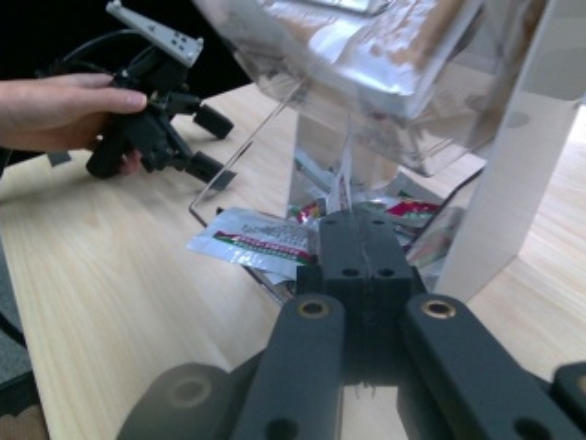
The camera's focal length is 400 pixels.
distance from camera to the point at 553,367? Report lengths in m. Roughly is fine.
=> 0.23
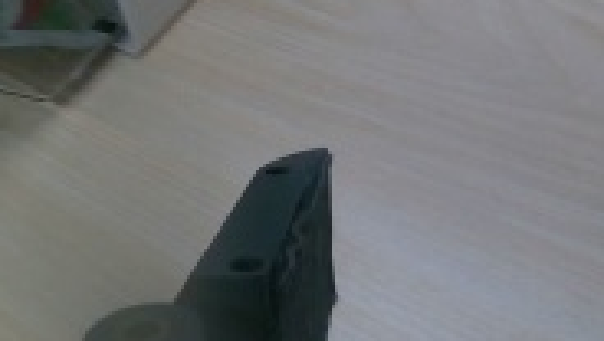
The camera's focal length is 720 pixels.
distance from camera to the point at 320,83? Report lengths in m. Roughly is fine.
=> 0.21
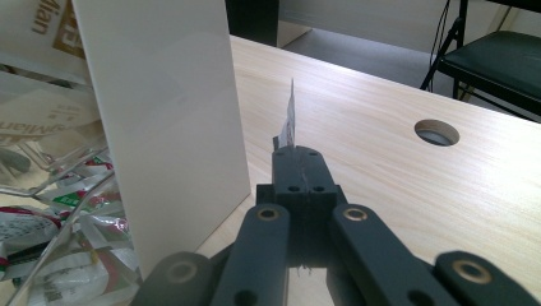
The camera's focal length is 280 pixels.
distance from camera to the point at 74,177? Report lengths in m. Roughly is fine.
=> 0.20
